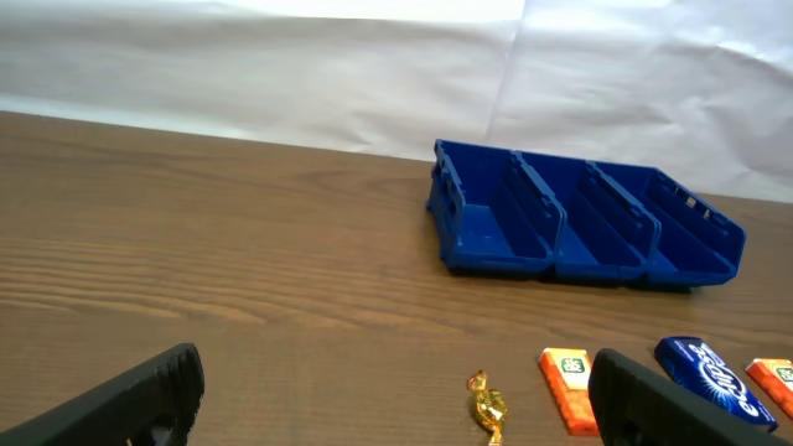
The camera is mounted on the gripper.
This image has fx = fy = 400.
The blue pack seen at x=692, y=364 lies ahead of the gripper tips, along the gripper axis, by 6 in.
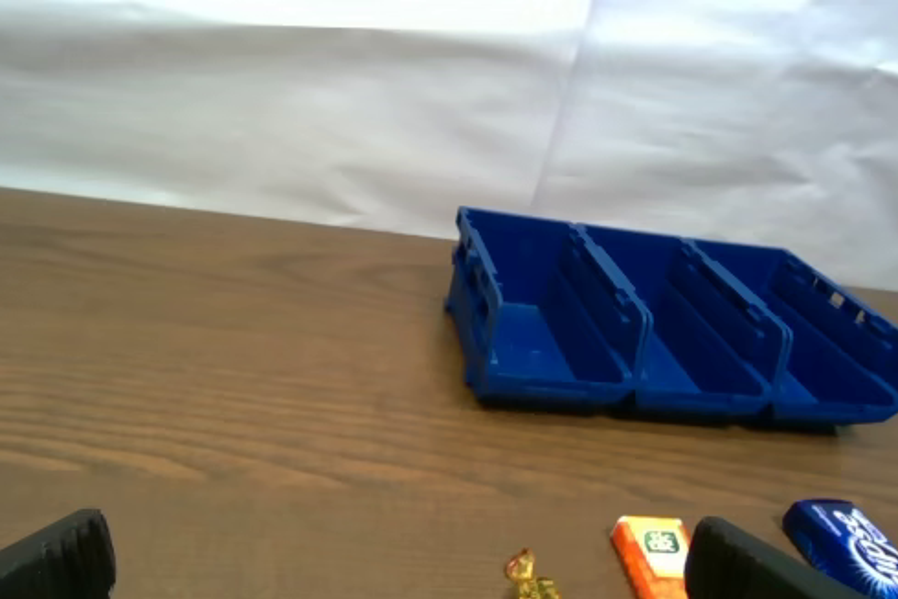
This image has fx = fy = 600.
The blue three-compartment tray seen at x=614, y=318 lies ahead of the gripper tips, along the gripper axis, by 12 in.
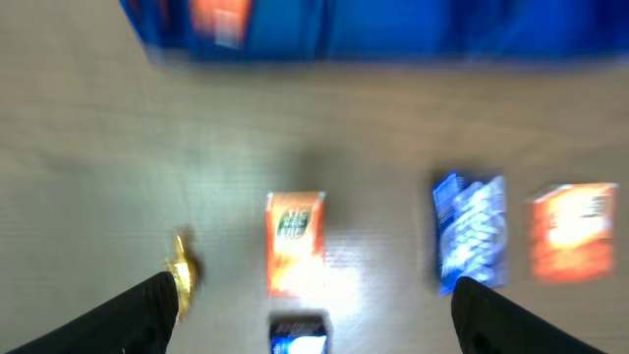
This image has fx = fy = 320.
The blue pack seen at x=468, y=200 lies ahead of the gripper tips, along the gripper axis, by 5 in.
